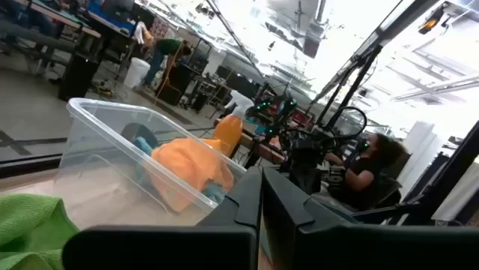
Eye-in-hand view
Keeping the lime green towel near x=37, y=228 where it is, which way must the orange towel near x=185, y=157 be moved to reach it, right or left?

left

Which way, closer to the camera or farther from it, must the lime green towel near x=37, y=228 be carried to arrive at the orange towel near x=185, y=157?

farther

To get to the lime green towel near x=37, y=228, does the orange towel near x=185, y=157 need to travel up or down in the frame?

down

